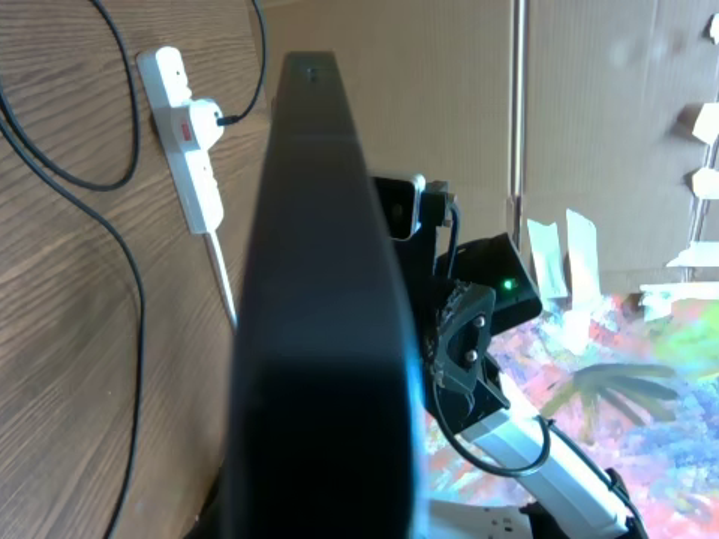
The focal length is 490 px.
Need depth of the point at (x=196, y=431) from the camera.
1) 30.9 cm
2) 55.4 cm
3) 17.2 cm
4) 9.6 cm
2
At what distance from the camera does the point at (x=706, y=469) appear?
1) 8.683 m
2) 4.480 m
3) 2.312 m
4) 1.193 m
4
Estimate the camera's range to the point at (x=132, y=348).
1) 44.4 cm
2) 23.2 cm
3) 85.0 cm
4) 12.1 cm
1
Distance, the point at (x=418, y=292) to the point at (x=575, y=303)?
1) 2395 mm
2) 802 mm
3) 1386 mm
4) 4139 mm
2
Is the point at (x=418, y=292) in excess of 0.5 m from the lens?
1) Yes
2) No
2
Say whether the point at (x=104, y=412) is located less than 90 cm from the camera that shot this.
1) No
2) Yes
2
